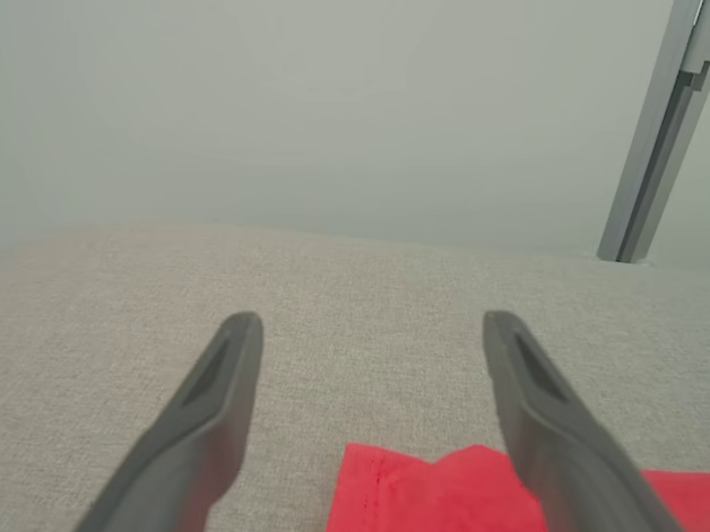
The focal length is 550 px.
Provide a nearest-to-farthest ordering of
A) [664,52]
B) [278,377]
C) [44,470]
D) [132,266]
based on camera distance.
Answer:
[44,470] < [278,377] < [132,266] < [664,52]

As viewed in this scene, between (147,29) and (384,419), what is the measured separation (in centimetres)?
59.7

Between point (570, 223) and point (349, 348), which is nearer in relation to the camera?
point (349, 348)

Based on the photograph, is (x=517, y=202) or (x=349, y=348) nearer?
(x=349, y=348)

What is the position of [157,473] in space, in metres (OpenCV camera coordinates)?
(-0.024, 0.026, 0.068)

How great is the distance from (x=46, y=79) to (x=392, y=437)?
682 mm

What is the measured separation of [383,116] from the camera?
2.239ft

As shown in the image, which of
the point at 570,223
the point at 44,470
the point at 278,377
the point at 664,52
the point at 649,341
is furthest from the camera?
the point at 570,223

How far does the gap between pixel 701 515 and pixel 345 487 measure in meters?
0.143

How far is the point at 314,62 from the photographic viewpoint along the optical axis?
2.176 feet

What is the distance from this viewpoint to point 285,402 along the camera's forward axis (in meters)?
0.263

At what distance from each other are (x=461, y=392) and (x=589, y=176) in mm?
509

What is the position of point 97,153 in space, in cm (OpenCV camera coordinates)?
(-33.4, -14.6, 74.3)

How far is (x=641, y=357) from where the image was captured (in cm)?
30.5

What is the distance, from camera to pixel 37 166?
2.503ft

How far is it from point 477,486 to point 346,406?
7.9cm

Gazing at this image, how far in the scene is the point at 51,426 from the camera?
249mm

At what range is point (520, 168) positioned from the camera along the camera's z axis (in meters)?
0.691

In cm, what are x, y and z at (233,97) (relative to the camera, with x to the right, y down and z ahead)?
(-14.7, -20.4, 69.2)

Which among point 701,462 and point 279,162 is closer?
point 701,462

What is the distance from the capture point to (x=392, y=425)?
0.829ft

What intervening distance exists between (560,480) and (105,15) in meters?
0.745

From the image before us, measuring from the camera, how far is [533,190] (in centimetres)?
70.2
